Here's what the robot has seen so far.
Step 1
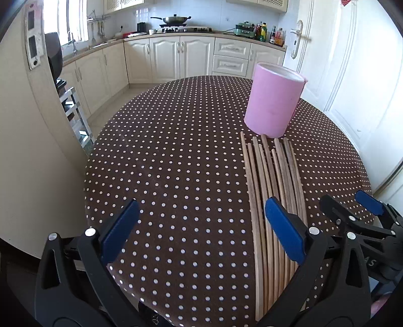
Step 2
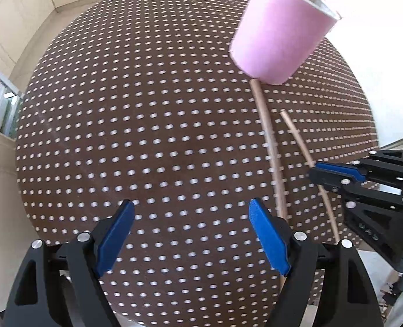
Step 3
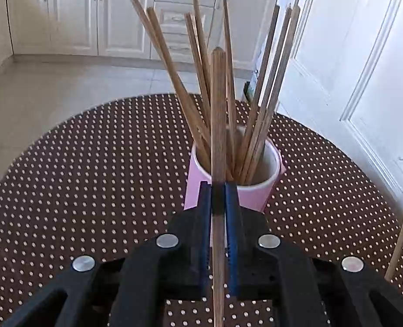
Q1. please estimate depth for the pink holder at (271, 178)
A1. It's about 217 mm away.

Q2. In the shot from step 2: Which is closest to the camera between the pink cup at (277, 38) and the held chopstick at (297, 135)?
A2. The pink cup is nearer the lens.

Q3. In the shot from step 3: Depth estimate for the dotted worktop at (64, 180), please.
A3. Looks like 304 mm.

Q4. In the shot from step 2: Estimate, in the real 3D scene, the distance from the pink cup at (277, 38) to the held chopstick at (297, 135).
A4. 114 mm

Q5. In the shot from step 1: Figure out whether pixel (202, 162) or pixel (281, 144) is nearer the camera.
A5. Pixel (202, 162), I think.

